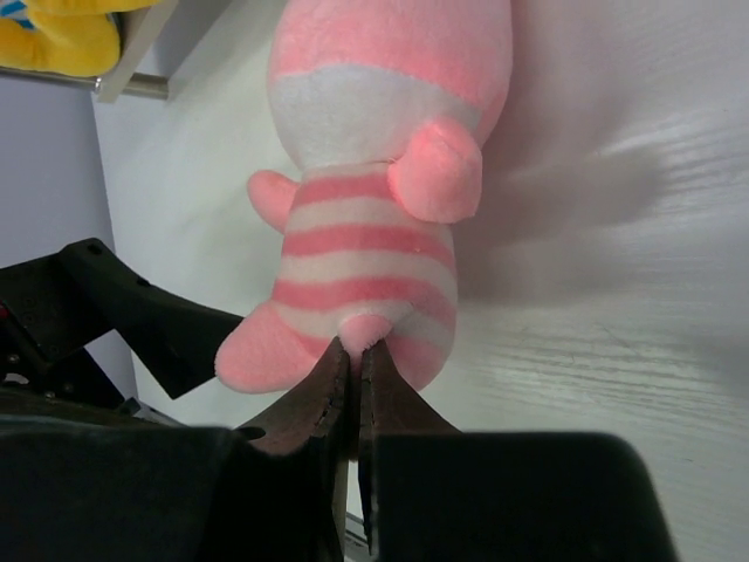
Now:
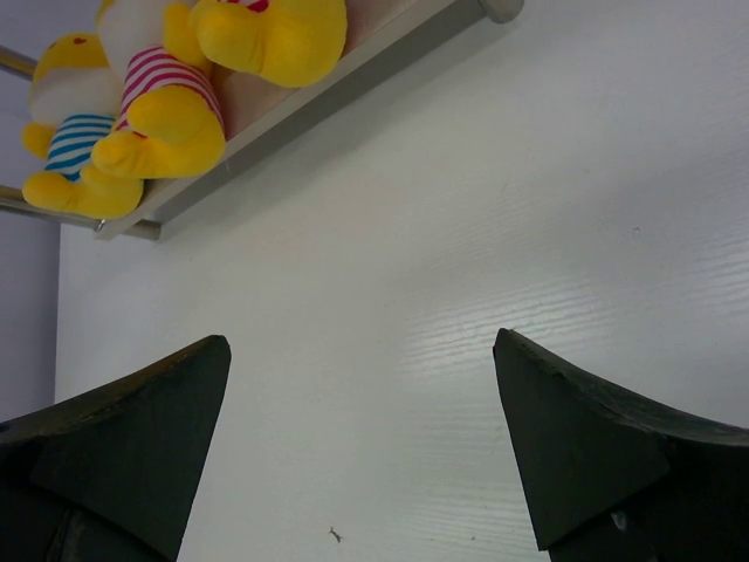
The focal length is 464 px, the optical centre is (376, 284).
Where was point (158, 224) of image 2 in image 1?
[163, 79]
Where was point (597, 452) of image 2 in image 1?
on the gripper
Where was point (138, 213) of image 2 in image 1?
[126, 67]
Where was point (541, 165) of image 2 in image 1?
out of view
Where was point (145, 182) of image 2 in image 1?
[121, 25]
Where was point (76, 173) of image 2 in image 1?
[30, 18]
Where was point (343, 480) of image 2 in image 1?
hidden
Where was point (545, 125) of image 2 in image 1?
out of view
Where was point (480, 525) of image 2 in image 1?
hidden
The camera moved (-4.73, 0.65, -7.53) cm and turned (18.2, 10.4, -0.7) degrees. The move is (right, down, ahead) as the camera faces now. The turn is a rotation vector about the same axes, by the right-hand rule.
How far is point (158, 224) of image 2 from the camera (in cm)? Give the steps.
Same point in image 1: (163, 79)
Lens distortion: small
Corrected for the turn = (163, 79) rotated by (-18.2, -10.4, 0.7) degrees = (77, 224)
Parallax in x = 77 - 158 = -81 px
Pixels from centre = 77 - 376 = -299 px
Depth = (focal length * move right - pixels from centre * move ahead) / parallax = (464 * (-4.73) - (-299) * (-7.53)) / (-81) = (-2194.72 - 2251.47) / (-81) = -4446.19 / (-81) = 54.9 cm
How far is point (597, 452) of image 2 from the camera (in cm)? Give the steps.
Same point in image 1: it moves with the camera, so can't triangulate
Depth by eye ≈ 8.1 cm
